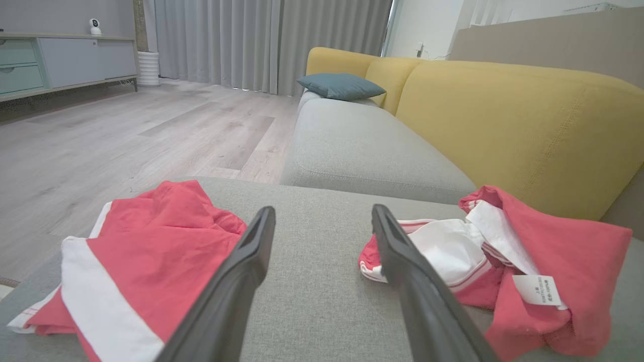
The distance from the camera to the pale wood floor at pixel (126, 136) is 146.7 cm.
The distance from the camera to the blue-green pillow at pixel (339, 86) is 162.0 cm.
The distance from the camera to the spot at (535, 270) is 23.7 cm.
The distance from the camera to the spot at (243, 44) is 325.1 cm.
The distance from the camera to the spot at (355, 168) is 65.4 cm.
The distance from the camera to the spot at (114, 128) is 154.6 cm.
